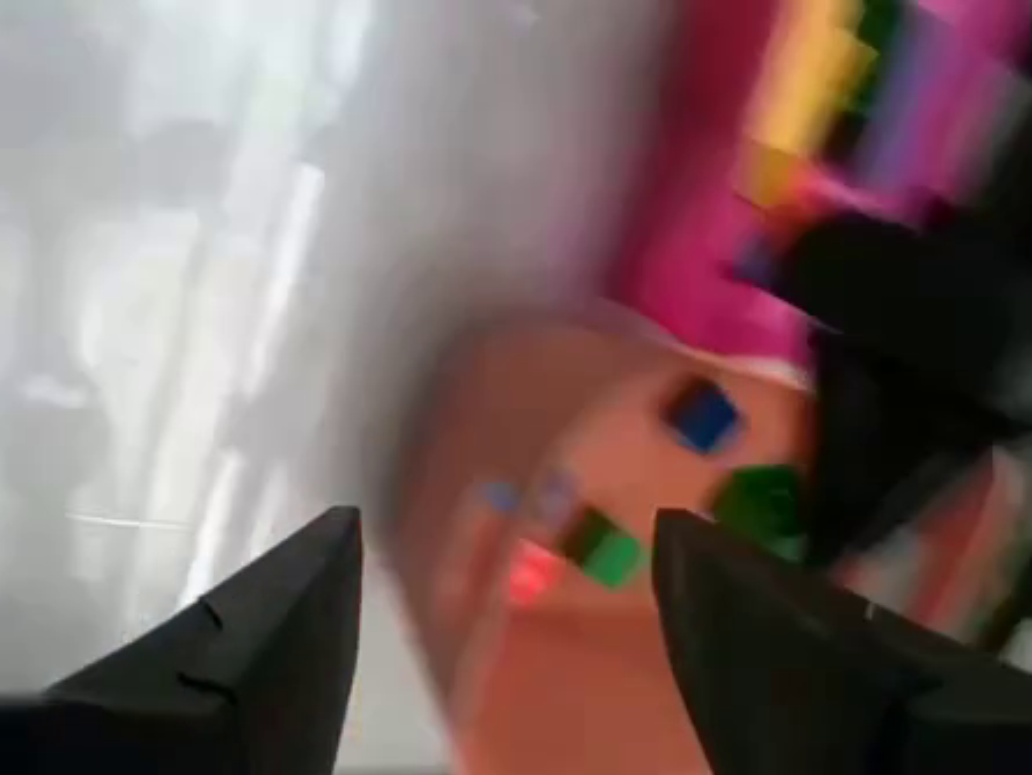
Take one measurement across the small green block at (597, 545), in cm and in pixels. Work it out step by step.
Physical size ~ 3.9 cm
Opposite edges: (574, 527), (633, 575)
Size in the image = sqrt((633 - 574)**2 + (575 - 527)**2) = 76 px
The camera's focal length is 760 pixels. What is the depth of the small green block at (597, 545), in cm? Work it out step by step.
Distance from the camera = focal length * physical size / size in the image = 760 * 3.9 / 76 = 39.0 cm
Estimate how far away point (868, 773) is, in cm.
6.3
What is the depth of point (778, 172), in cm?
31.5
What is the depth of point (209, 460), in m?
0.316
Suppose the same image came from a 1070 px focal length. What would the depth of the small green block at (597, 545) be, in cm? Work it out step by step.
Distance from the camera = focal length * physical size / size in the image = 1070 * 3.9 / 76 = 54.9 cm
